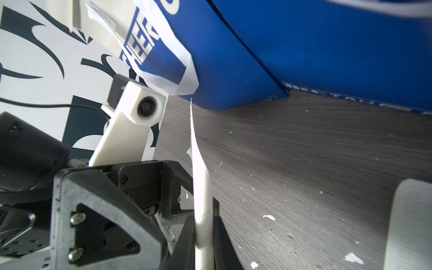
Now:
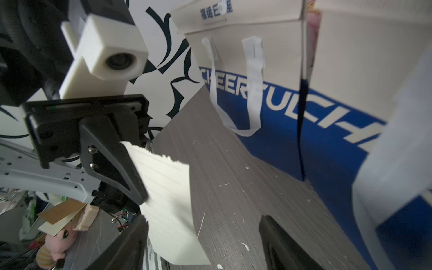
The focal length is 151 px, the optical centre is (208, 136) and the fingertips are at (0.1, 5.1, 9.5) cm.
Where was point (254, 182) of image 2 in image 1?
[244, 139]
